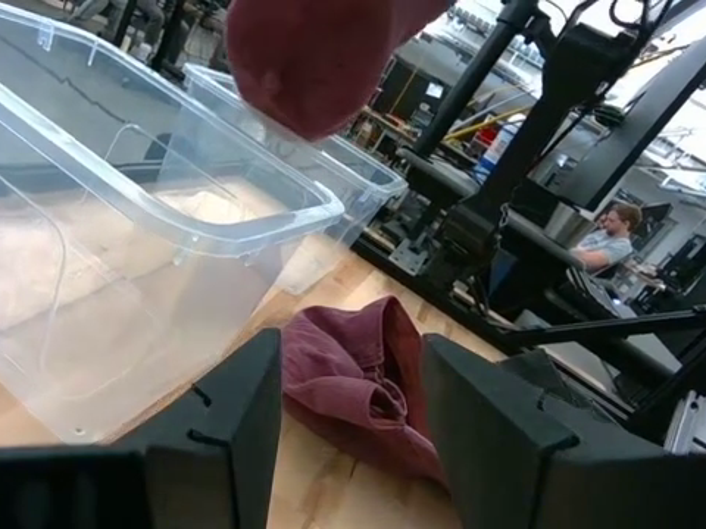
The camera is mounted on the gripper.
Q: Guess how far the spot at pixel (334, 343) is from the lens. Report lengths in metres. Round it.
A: 0.40 metres
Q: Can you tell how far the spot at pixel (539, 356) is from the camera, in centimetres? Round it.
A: 64 centimetres
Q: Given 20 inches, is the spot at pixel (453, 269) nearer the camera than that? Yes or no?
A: No
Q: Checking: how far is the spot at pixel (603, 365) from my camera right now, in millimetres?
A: 885 millimetres
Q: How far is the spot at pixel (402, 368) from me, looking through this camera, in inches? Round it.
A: 17 inches
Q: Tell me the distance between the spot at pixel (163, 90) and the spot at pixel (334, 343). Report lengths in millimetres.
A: 258 millimetres
